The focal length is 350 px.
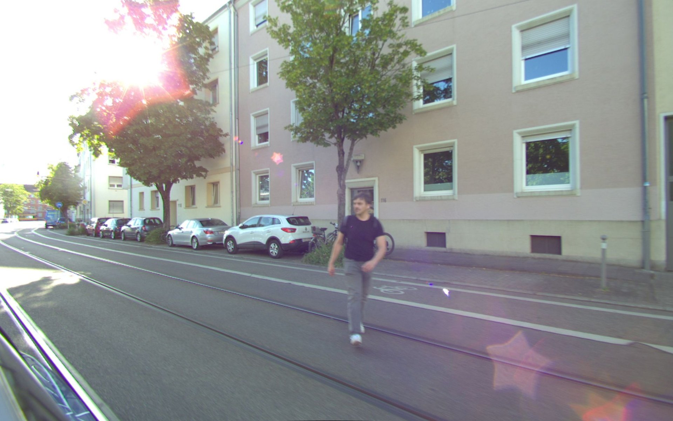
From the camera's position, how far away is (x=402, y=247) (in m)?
13.1

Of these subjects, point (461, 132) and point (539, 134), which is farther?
point (461, 132)

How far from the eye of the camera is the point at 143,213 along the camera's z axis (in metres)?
29.9

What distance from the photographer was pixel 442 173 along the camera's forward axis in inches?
681

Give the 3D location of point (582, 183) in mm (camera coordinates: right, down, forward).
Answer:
(6813, -685, 9485)

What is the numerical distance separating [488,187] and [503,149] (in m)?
1.22

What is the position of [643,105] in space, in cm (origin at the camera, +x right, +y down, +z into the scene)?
(776, -251, 870)

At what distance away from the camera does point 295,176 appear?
57.2 feet

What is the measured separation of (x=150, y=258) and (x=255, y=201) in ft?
22.1

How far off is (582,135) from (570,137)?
35cm

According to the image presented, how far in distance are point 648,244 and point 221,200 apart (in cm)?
1948

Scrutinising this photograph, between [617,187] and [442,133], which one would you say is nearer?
[617,187]

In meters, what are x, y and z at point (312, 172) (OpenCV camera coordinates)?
(-0.95, -1.74, 17.24)

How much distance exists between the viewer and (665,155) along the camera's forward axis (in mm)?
8388

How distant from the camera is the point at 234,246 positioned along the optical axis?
14.2 m

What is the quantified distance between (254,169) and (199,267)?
9548 millimetres

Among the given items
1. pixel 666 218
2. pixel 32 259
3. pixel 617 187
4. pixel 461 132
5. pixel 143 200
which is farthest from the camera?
pixel 143 200

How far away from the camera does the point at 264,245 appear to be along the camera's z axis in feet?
42.5

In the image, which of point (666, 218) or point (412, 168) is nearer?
point (666, 218)

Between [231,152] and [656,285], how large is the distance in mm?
18975

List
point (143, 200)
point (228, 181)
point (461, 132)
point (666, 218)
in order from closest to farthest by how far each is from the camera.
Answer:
point (666, 218)
point (461, 132)
point (228, 181)
point (143, 200)

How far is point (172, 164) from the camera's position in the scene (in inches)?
689

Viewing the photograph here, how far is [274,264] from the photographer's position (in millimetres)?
12156
